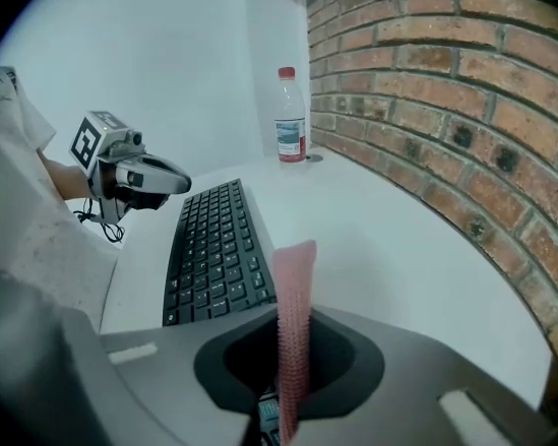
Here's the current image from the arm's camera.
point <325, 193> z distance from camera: 11 in
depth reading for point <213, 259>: 7 in
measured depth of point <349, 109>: 13 in
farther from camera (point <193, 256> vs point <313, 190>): point <313, 190>
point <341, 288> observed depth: 6 in
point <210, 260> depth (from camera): 7 in
